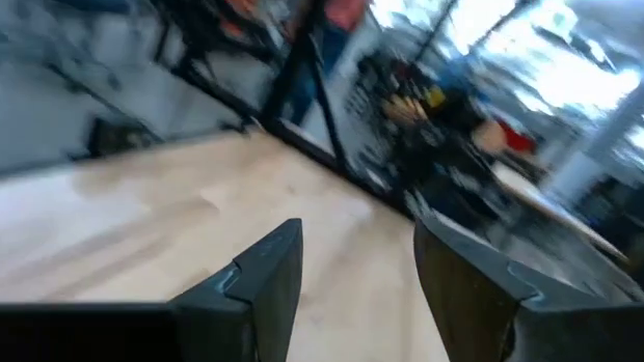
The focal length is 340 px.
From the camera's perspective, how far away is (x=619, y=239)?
3161mm

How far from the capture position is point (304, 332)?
320 mm

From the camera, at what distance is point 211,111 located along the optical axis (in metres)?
0.794

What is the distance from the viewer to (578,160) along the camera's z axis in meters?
1.704

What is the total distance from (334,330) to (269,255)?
298 mm

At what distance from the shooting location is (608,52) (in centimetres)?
368.4

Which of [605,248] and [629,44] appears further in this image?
[629,44]

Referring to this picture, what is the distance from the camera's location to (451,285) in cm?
8.0

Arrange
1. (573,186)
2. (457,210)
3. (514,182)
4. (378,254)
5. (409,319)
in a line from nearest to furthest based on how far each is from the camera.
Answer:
(409,319) → (378,254) → (573,186) → (514,182) → (457,210)

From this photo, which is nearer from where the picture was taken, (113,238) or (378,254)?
(113,238)

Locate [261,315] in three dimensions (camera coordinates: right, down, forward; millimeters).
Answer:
(-11, 25, 64)

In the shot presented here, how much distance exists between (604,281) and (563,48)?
8.279 ft

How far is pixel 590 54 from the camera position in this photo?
12.224ft

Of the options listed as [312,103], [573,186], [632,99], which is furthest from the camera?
[573,186]

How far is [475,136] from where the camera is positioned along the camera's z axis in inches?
22.52

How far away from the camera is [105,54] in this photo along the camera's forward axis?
1.973 meters

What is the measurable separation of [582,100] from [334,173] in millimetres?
4303

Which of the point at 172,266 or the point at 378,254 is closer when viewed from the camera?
the point at 172,266

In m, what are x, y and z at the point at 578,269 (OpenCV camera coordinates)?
(2.622, 0.904, 3.430)

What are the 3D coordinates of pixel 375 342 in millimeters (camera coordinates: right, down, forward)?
(57, 171, 356)

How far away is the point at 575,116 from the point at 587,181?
270.9cm

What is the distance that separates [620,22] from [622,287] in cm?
278.9

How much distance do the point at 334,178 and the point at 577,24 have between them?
4411 millimetres
